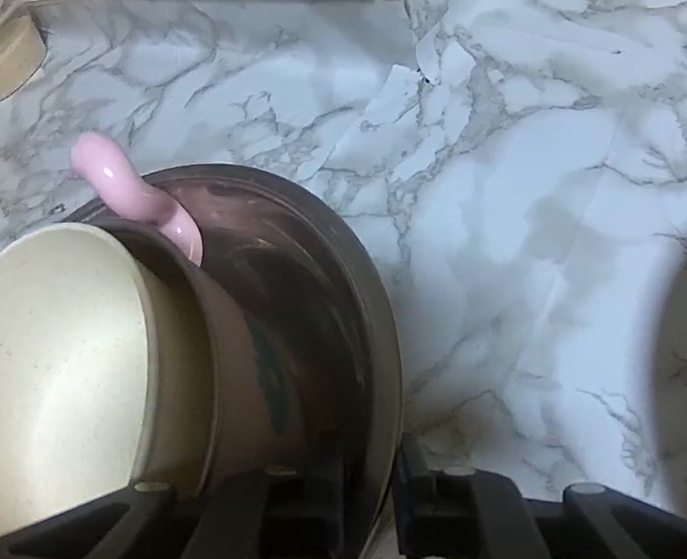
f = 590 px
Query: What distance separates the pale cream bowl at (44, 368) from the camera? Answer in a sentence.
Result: From where the picture was taken, the pale cream bowl at (44, 368) is about 16.9 centimeters away.
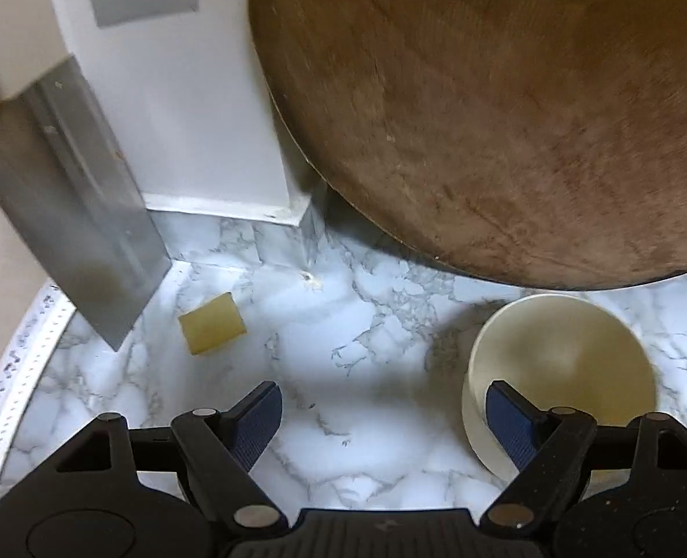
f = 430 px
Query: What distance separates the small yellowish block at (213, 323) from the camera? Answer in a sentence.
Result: From where the picture was taken, the small yellowish block at (213, 323) is about 30.3 centimeters away.
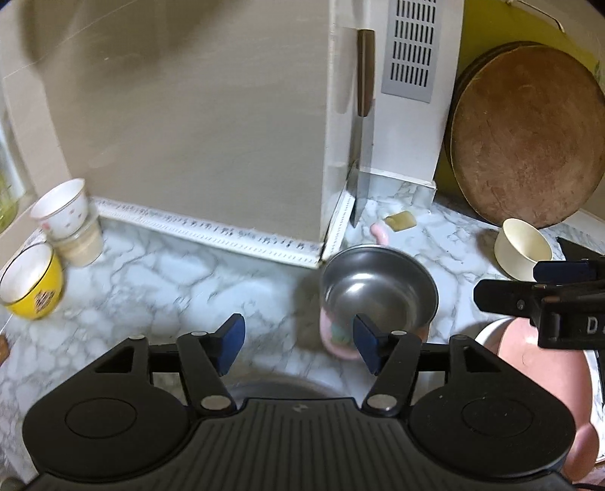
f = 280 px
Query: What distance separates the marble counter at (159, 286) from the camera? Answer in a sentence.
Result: From where the picture was taken, the marble counter at (159, 286) is about 36.8 centimeters away.
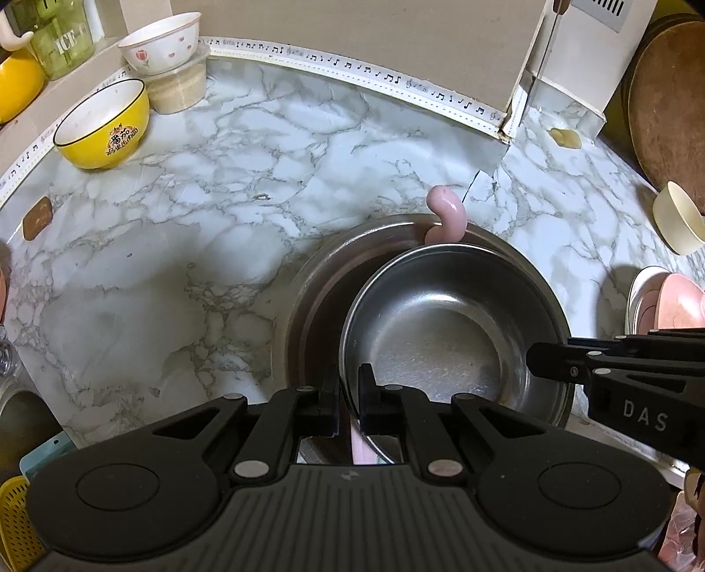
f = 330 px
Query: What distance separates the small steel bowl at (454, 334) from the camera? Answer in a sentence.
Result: From where the picture was taken, the small steel bowl at (454, 334) is about 18.3 centimeters away.
